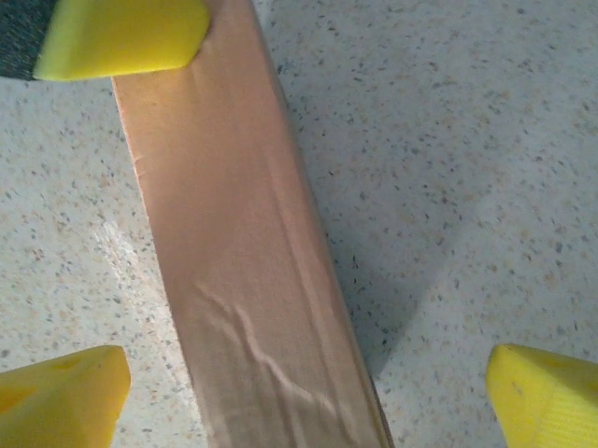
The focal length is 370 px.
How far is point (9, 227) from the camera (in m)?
0.208
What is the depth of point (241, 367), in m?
0.093
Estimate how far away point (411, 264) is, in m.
0.184
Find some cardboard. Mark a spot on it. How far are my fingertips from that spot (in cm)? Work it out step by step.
Where the fingertips would meet: pixel (305, 363), depth ≈ 9.3 cm
Cardboard: pixel (278, 377), depth ≈ 9.3 cm
Ahead = object depth - fingertip depth = 9.3 - 9.3 = 0.0 cm
Right of the fingertips ≈ -0.7 cm
Down from the fingertips ≈ 0.3 cm
Total distance = √(ahead² + right² + down²) = √(0.0² + (-0.7)² + 0.3²) = 0.8 cm
